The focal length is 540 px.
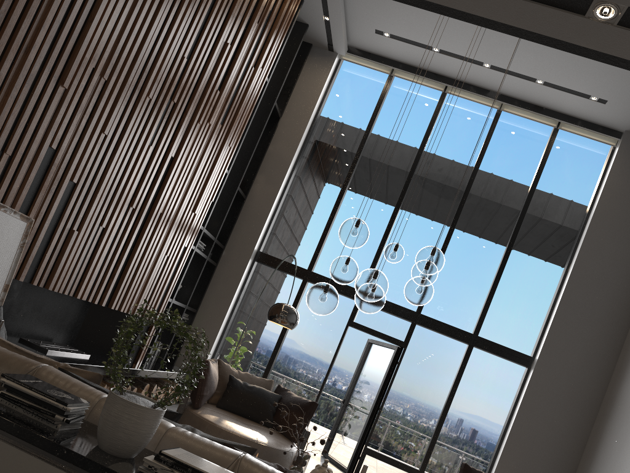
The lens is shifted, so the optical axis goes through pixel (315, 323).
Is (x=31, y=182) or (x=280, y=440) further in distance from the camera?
(x=280, y=440)

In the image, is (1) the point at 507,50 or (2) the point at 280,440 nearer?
(2) the point at 280,440

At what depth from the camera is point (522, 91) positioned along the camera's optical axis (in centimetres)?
763

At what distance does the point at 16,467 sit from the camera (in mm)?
1816

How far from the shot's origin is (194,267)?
7530 millimetres

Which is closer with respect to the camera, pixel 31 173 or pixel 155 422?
pixel 155 422

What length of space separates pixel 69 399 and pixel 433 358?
629 cm

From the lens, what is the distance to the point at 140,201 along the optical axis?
505 cm

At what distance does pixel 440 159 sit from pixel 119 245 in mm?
5119

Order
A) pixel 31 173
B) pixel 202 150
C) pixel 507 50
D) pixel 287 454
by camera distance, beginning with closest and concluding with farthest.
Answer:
pixel 31 173 → pixel 287 454 → pixel 202 150 → pixel 507 50

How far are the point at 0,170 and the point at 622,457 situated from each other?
652 centimetres

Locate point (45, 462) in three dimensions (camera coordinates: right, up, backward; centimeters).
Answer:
(-90, -46, -180)

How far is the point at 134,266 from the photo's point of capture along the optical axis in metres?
5.42

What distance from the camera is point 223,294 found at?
794cm

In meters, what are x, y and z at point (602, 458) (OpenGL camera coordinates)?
(3.47, -1.62, -6.50)

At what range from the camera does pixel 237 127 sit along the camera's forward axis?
643 centimetres

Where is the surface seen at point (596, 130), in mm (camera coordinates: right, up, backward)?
(4006, 2758, -7665)

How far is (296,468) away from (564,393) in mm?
4742

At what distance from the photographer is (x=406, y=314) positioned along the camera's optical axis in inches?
305

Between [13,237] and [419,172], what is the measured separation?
5961mm

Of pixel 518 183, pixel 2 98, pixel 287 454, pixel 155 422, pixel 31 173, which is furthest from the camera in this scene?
pixel 518 183

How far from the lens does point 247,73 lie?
6140 millimetres

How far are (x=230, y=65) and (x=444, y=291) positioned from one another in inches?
164
